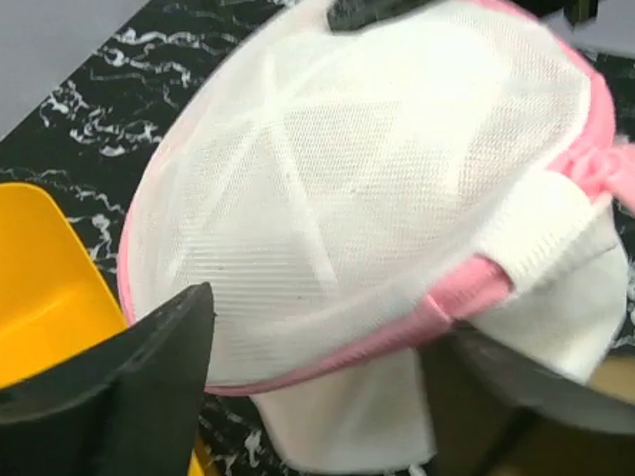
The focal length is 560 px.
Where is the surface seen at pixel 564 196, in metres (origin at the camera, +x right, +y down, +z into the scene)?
(0.055, -0.009, 0.124)

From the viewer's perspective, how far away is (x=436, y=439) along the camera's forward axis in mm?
115

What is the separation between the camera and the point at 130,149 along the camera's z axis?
0.549 m

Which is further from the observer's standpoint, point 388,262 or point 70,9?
point 70,9

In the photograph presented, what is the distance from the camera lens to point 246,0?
67.4 centimetres

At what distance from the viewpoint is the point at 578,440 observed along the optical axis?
55 millimetres

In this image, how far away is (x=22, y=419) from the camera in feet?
0.206

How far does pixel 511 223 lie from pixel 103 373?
8.8 cm

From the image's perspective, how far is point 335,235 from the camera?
0.483 ft

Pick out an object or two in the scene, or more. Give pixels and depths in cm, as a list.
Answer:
- bag [391, 157]: 14.5 cm

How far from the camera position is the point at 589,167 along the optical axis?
0.128 meters

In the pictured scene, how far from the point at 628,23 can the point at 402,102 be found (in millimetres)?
512

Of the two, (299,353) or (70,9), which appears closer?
(299,353)

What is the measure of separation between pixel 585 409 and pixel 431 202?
7.2cm

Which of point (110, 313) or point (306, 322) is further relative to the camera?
point (110, 313)

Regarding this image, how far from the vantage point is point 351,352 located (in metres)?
0.140

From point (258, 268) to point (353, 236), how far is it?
30mm

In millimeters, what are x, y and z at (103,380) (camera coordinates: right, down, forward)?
(-33, 22, 86)
